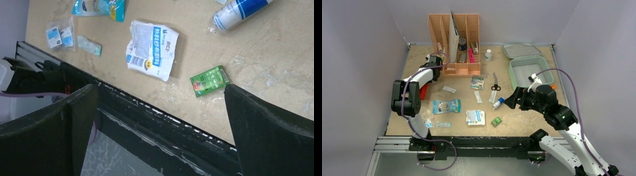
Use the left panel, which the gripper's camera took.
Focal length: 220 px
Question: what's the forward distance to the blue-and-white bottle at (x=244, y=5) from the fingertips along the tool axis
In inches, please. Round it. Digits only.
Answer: 7

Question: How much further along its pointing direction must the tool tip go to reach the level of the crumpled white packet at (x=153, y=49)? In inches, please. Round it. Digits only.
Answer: 8

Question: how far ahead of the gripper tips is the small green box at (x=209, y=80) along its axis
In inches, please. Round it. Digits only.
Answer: 5

